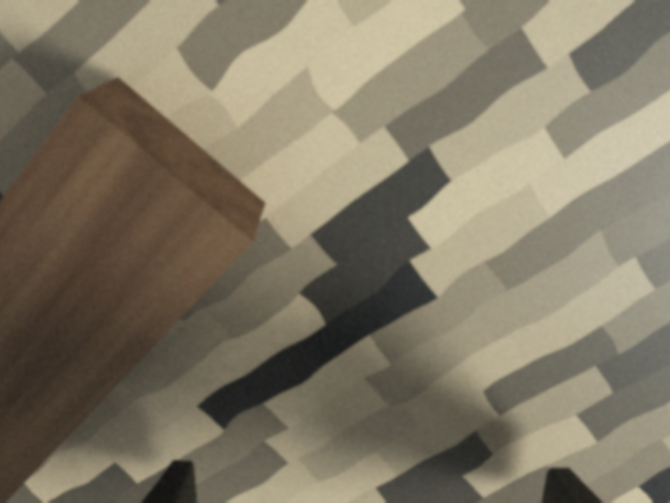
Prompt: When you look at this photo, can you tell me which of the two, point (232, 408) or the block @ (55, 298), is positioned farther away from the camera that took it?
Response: The farther one is point (232, 408).

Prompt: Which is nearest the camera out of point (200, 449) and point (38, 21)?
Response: Point (38, 21), I think.

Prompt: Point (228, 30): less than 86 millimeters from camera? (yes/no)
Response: No

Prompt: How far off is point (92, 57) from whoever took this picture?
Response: Close to 128 millimeters.

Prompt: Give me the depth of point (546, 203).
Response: That's 138 millimeters.

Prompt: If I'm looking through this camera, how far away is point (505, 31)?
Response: That's 125 millimeters.

